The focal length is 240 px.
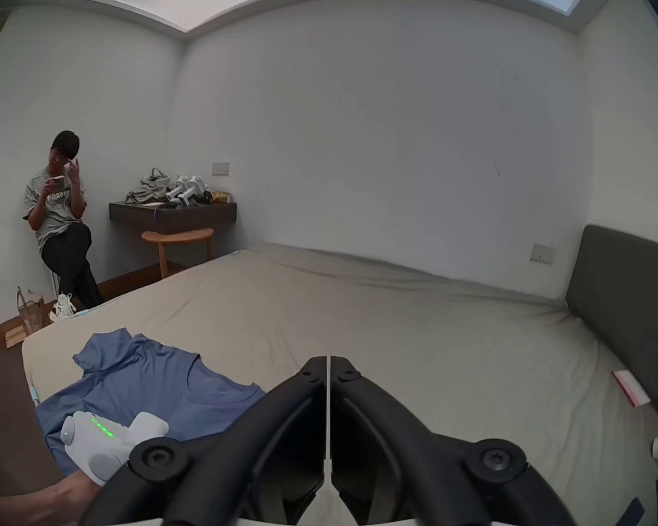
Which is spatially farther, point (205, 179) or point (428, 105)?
point (205, 179)

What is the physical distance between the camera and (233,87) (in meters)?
1.392

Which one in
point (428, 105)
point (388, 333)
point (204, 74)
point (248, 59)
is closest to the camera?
point (388, 333)

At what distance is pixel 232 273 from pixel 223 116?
1265 mm

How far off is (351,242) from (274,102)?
1052 millimetres

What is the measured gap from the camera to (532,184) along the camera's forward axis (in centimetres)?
96.0

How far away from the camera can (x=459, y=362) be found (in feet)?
1.910

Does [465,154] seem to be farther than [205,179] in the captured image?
No

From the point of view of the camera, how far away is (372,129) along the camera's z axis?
119.4 cm

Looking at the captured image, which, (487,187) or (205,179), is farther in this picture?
(205,179)

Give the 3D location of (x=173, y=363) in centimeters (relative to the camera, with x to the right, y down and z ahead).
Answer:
(-37.0, 24.2, 47.0)

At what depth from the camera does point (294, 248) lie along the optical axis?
149.7 centimetres

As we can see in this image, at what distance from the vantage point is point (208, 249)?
4.431ft

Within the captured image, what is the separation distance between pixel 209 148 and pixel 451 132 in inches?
65.40

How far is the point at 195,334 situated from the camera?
595mm

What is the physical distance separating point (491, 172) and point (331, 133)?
91.6cm

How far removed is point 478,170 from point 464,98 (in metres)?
0.408

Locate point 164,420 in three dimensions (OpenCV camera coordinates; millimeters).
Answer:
(-307, 298, 323)

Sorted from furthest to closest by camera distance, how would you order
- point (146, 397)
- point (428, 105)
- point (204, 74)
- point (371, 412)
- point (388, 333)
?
1. point (204, 74)
2. point (428, 105)
3. point (388, 333)
4. point (146, 397)
5. point (371, 412)

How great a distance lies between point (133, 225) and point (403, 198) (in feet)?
5.557

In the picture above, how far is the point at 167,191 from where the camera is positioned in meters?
1.438

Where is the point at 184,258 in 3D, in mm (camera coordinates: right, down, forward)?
(-984, -27, 1465)

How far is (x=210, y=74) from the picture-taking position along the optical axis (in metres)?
1.423
